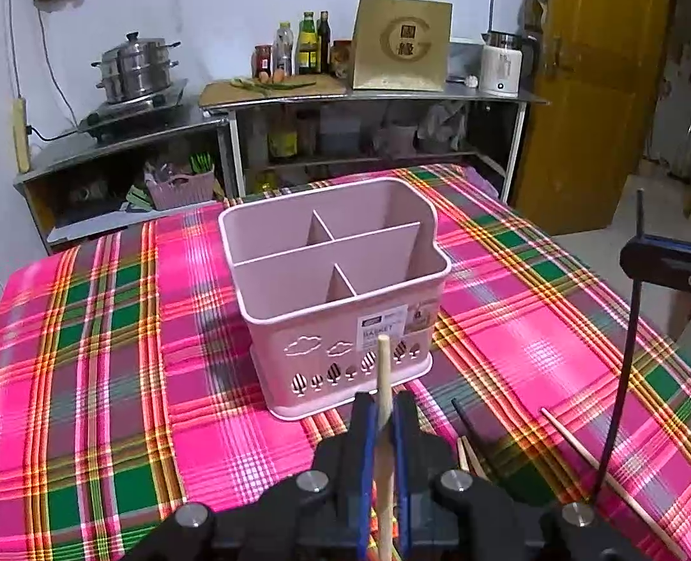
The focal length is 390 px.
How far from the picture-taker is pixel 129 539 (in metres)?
0.207

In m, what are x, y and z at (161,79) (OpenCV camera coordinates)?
(-0.609, -0.656, 1.059)

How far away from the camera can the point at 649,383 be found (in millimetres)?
299

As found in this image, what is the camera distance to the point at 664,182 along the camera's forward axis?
2649 mm

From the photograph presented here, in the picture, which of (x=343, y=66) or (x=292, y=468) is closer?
(x=292, y=468)

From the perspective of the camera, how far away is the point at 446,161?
1.619 meters

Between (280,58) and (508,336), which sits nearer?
(508,336)

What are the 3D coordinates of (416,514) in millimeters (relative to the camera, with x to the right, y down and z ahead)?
(13, 47, 68)

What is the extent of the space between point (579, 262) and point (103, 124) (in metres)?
1.218

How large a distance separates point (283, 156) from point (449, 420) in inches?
53.69

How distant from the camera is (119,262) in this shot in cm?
46.4

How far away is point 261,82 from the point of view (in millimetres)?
1149

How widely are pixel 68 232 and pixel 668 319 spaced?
7.962 feet

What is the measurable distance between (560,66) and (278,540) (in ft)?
5.490

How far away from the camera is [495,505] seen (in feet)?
0.213

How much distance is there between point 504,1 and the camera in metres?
1.340

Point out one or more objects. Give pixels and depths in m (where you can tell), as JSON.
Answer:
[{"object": "yellow door", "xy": [610, 55], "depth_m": 1.207}, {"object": "steamer pot", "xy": [135, 71], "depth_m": 0.973}, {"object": "light wooden chopstick", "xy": [383, 475]}, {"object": "kettle", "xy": [502, 67], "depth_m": 1.122}, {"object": "pink utensil basket", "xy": [336, 271], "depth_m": 0.280}, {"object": "plaid tablecloth", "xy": [100, 374], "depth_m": 0.325}]

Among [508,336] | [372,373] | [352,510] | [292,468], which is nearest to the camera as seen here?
[352,510]
